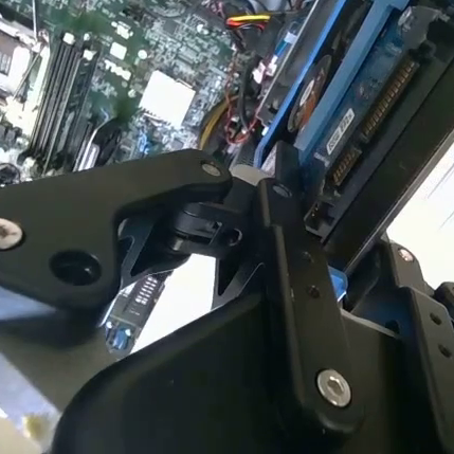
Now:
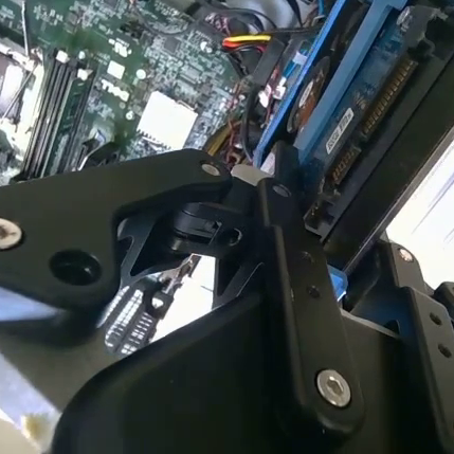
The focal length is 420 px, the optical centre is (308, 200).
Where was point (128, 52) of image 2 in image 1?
[130, 34]
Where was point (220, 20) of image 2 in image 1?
[215, 4]
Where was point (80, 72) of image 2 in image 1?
[86, 53]
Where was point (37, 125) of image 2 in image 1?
[44, 104]
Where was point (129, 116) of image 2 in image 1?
[131, 94]
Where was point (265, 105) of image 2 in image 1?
[258, 81]
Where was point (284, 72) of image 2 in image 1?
[275, 51]
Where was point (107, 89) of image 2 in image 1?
[110, 69]
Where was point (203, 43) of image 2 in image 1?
[200, 26]
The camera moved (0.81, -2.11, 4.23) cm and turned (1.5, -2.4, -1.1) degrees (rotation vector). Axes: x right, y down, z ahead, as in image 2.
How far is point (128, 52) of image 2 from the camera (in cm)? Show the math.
Same point in image 1: (130, 34)
Lens distortion: small
With the camera's turn undone = (130, 34) rotated by (-1.5, 2.4, 1.1) degrees = (155, 46)
Parallax in x = 155 - 128 = 27 px
Pixels from centre = 155 - 308 = -153 px
Depth = (focal length × move right - pixels from centre × move ahead) / parallax = (420 × 0.81 - (-153) × 4.23) / 27 = (340.2 - (-647.19)) / 27 = 987.39 / 27 = 36.6 cm
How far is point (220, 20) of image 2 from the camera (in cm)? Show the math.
Same point in image 1: (215, 4)
Lens distortion: small
With the camera's turn undone = (215, 4) rotated by (-1.5, 2.4, 1.1) degrees = (238, 17)
Parallax in x = 238 - 220 = 18 px
Pixels from centre = 238 - 308 = -70 px
Depth = (focal length × move right - pixels from centre × move ahead) / parallax = (420 × 0.81 - (-70) × 4.23) / 18 = (340.2 - (-296.1)) / 18 = 636.3 / 18 = 35.3 cm
